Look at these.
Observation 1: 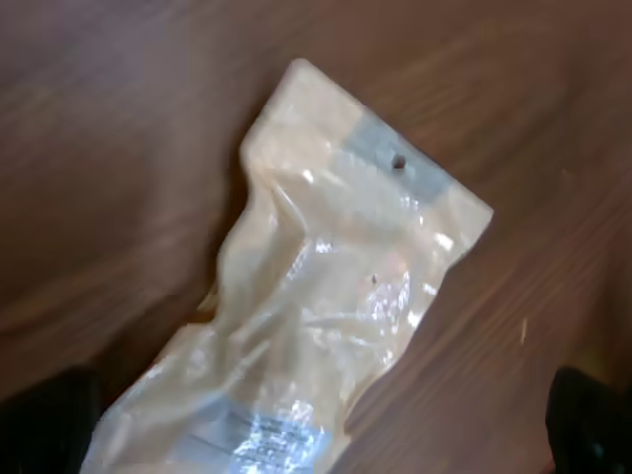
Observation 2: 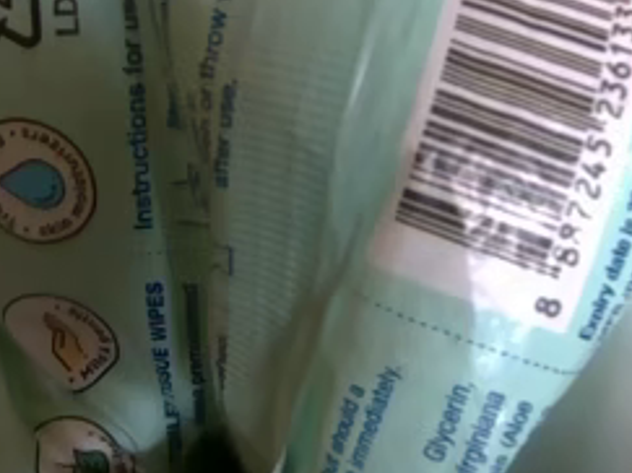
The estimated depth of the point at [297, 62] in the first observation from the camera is 207 millimetres.
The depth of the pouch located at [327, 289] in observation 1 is 213 millimetres.
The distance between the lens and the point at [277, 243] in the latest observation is 71 millimetres.
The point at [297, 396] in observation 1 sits 217 millimetres from the camera.
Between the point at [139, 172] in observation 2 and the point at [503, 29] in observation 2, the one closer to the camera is the point at [503, 29] in observation 2.
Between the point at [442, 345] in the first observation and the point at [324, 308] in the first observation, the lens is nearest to the point at [324, 308] in the first observation.
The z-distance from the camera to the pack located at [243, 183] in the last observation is 72 millimetres.
